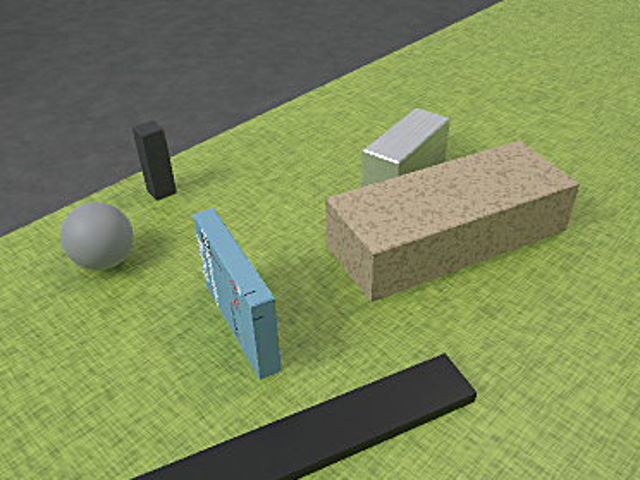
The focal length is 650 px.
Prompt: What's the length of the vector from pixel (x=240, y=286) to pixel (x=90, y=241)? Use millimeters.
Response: 113

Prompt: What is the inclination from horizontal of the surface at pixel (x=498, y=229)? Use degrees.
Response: 90

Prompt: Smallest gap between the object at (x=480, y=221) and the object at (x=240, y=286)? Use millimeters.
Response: 65

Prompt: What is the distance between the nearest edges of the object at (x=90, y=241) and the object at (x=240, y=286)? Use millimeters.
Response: 48

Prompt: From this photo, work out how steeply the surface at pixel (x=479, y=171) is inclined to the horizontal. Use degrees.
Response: 0

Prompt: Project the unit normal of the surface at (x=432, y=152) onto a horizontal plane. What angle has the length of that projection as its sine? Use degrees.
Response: 90

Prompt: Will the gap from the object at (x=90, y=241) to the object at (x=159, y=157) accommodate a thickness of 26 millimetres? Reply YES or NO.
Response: YES

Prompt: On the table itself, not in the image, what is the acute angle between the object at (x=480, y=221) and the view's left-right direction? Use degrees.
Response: 26

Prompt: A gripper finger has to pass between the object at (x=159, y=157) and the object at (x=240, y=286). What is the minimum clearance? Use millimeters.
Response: 95

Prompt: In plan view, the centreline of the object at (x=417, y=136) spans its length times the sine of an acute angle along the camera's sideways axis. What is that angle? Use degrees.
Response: 37

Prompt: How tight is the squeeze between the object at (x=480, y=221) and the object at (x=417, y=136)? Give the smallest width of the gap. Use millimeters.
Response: 13

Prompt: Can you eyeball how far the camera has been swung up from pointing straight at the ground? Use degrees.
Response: 51

